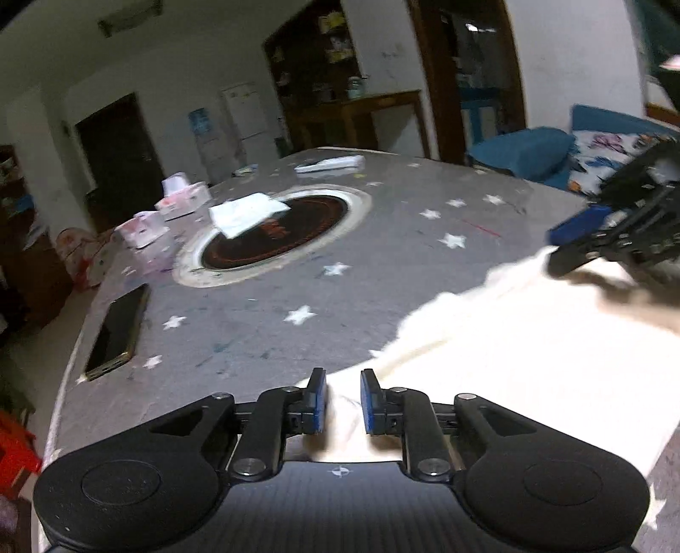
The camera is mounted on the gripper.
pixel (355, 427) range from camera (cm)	14.7
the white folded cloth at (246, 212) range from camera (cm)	53.4
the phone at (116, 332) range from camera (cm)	30.2
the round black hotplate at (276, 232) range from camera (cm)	44.0
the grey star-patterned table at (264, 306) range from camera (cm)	28.4
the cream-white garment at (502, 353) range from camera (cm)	16.8
